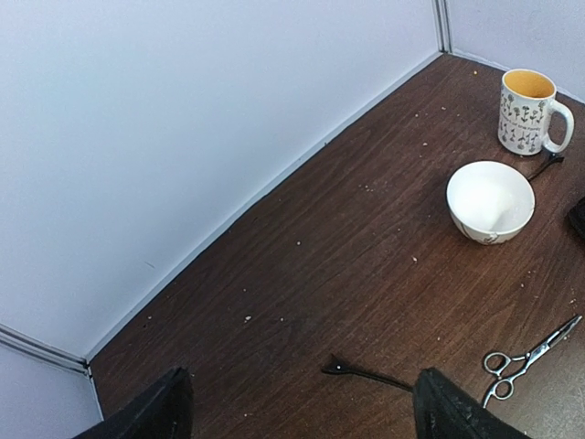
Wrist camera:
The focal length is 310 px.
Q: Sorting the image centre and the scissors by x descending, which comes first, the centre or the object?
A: the object
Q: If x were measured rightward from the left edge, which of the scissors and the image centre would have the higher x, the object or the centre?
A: the object
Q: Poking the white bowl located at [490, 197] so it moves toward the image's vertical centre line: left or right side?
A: right
